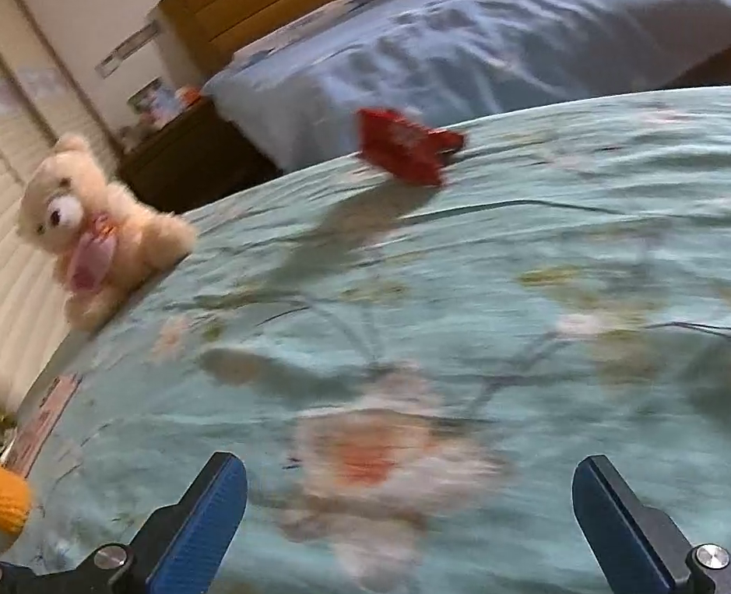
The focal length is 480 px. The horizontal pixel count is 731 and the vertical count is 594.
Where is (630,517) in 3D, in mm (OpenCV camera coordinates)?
(52, 43, 76)

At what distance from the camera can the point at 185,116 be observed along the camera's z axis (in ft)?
6.49

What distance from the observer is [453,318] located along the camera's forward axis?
0.24 metres

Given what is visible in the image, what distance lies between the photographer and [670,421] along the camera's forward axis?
0.471 ft

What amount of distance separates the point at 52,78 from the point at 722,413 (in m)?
2.48

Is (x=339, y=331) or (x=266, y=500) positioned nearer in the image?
(x=266, y=500)

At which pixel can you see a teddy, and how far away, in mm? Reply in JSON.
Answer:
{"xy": [96, 223], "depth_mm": 458}

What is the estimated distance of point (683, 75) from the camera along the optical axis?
631 millimetres

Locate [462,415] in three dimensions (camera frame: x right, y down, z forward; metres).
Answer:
(0.040, 0.049, 0.194)

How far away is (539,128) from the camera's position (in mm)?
335

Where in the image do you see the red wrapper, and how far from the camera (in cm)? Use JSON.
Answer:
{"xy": [408, 147], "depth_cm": 34.2}

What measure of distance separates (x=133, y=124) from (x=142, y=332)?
216.8cm

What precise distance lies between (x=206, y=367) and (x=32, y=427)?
30.1cm

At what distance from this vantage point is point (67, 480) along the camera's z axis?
31.8 cm

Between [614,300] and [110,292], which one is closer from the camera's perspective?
[614,300]

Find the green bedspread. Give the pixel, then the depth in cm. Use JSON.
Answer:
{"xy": [630, 301], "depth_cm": 19.0}

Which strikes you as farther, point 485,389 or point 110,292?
point 110,292

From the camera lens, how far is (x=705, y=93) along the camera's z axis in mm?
272

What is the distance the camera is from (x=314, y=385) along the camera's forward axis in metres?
0.25

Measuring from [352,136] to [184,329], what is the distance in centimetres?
28.5
